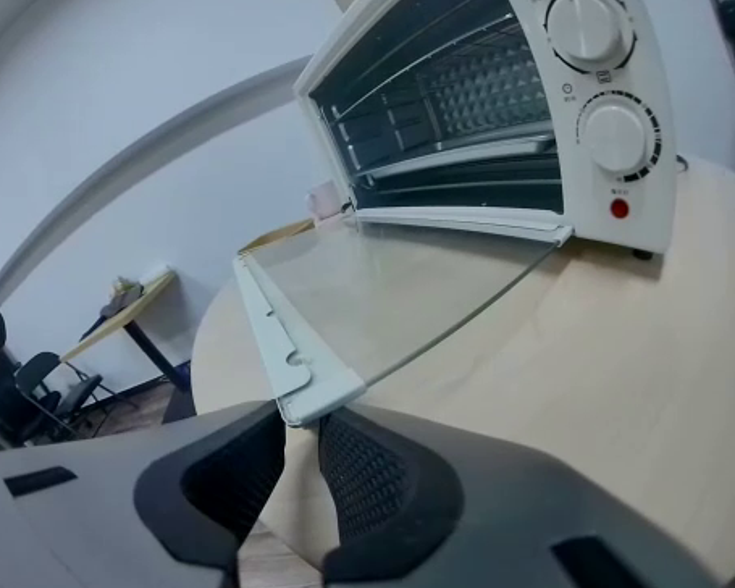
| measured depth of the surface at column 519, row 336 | 6 inches |
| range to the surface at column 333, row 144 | 14 inches |
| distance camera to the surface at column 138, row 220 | 38 inches |
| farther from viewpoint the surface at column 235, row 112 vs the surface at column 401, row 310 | the surface at column 235, row 112 |
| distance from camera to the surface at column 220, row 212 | 45 inches |
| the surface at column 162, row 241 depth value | 42 inches |
